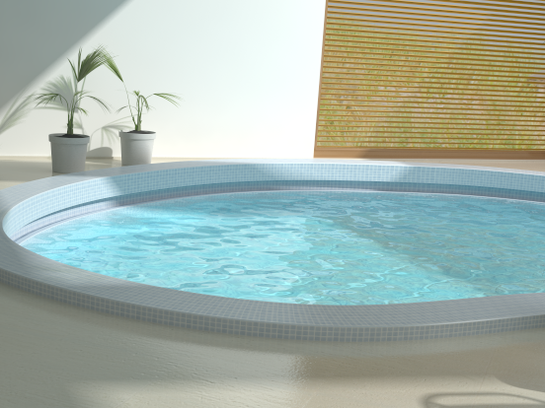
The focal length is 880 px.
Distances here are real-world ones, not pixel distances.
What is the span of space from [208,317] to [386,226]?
4.50 m

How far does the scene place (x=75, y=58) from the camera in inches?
379

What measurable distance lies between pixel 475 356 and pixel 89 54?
242 inches

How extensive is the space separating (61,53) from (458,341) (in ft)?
21.3

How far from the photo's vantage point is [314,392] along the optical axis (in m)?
3.66

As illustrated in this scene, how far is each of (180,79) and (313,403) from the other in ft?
23.3

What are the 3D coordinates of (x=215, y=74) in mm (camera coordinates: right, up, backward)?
(-674, 1536, -10349)

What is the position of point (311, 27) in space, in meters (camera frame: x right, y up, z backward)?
(0.47, 2.17, -10.75)

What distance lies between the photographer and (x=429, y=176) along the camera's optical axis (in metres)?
10.7

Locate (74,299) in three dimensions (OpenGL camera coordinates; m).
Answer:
(-1.04, -0.50, -4.56)

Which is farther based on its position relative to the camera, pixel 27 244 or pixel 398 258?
pixel 398 258

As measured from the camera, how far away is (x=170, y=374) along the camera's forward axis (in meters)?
3.74

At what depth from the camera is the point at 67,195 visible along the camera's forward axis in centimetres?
768

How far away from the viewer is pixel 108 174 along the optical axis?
329 inches

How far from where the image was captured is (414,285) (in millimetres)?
6460

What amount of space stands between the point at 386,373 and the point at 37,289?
1958 mm

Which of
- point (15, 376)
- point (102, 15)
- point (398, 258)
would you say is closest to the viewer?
point (15, 376)

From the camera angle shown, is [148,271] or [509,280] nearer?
[148,271]

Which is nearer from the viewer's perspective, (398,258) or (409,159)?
(398,258)

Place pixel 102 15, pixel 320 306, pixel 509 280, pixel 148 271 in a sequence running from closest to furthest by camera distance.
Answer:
pixel 320 306 < pixel 148 271 < pixel 509 280 < pixel 102 15

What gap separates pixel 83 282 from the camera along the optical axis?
15.5 feet

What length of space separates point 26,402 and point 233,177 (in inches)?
256

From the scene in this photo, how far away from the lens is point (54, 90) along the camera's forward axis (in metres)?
9.60
